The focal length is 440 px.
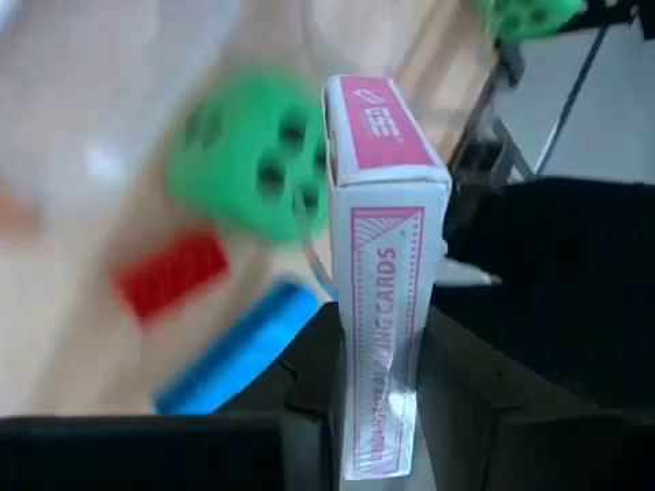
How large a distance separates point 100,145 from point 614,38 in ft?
10.202

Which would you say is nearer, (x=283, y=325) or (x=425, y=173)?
(x=425, y=173)

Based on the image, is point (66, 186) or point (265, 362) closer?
point (66, 186)

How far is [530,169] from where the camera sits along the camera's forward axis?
85.95 inches

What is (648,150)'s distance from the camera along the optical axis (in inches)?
121.11

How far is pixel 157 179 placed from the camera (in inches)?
10.70

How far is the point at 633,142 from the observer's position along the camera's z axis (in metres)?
2.910

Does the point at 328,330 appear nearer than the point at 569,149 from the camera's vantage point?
Yes

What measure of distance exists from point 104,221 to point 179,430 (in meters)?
0.254

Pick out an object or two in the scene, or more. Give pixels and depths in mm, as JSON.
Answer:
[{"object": "pink card box", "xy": [371, 273], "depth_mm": 86}]

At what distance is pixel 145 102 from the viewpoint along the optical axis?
0.260 m

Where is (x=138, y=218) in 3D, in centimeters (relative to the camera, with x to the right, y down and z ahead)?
(-11.3, -1.6, 26.9)

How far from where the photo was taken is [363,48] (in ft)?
1.148

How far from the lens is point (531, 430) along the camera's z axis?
0.157 feet

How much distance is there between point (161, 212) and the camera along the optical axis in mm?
276

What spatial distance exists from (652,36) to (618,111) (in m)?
2.459

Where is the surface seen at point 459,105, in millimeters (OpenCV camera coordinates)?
(130, -138, 434)

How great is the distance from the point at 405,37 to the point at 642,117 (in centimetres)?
334.2
